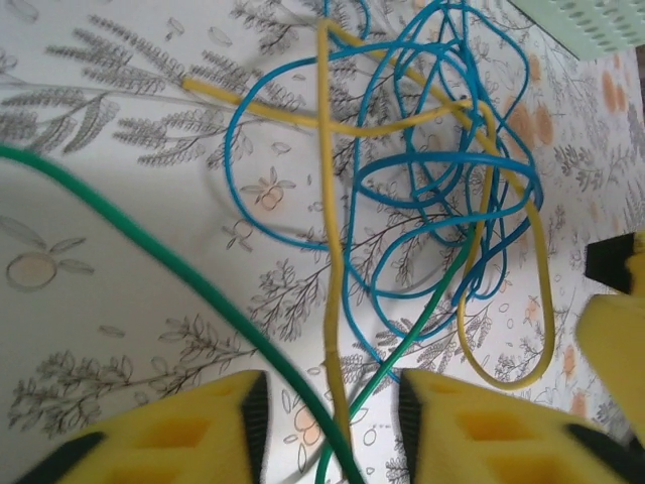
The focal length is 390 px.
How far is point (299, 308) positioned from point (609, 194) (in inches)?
14.04

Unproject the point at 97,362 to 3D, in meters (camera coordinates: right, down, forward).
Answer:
(-0.053, 0.028, 0.090)

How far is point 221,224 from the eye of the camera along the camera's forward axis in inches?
4.43

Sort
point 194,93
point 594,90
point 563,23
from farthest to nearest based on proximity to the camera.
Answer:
point 594,90, point 563,23, point 194,93

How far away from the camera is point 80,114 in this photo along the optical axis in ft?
0.301

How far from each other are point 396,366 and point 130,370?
0.099 m

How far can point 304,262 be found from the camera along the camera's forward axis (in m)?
0.131

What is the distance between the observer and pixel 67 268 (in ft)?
0.289

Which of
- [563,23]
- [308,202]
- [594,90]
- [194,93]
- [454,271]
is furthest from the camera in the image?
[594,90]

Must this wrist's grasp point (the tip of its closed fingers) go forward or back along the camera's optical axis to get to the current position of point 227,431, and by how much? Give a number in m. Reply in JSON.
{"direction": "back", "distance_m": 0.029}

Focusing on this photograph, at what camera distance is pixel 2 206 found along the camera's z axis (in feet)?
0.267

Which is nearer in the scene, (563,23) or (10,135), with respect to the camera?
(10,135)

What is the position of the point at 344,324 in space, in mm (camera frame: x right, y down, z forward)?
(6, 29, 140)

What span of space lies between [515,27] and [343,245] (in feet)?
0.695

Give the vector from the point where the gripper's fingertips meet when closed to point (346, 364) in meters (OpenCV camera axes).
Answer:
(0.005, 0.009, 0.045)

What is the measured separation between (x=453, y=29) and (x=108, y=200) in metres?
0.177

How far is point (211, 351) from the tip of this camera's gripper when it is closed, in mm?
37

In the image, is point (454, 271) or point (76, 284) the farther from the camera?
point (454, 271)

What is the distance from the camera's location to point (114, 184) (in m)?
0.095

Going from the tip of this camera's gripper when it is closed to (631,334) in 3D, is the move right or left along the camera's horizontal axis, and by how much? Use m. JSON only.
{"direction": "right", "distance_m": 0.072}

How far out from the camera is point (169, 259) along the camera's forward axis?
99mm

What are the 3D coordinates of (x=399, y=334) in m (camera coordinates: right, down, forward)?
(0.029, 0.036, 0.156)

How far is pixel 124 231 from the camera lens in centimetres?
9.5

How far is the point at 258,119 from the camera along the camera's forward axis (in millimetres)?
123

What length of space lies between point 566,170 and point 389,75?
0.650ft
